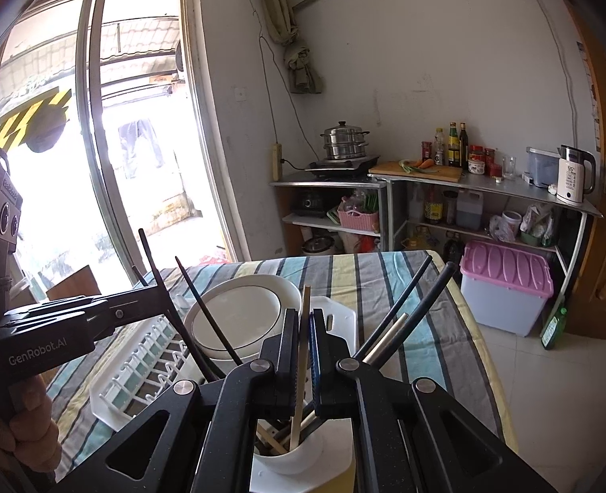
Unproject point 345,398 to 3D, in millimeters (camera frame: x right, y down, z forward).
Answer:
(14, 48, 66)

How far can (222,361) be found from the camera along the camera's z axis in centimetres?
22.1

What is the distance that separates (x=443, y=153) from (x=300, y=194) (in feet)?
3.097

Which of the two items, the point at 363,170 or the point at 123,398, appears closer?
the point at 123,398

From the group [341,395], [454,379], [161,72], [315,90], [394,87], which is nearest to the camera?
[341,395]

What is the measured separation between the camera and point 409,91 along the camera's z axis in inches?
45.76

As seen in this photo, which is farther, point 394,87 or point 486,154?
point 394,87

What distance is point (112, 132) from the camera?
192.0cm

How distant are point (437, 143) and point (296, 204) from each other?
99.4 centimetres

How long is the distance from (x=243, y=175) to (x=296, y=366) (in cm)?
139.4

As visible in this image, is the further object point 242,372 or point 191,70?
point 191,70

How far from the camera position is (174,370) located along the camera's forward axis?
0.916 feet

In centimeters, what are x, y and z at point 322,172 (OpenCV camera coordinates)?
(10.7, -41.0, 131.3)

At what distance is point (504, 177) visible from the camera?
90.1cm

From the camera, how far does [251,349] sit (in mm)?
230

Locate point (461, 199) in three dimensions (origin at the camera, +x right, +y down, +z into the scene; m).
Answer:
(0.867, -0.266, 1.131)

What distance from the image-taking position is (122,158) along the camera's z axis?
2.107 m

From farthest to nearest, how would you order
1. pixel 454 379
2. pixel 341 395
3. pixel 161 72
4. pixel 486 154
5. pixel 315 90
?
pixel 161 72 → pixel 315 90 → pixel 486 154 → pixel 454 379 → pixel 341 395

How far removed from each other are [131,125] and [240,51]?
1.917 m

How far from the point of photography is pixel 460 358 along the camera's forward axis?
240 millimetres

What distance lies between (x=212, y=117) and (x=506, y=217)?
66.86 inches

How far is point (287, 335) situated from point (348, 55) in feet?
5.824

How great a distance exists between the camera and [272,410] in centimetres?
6.3
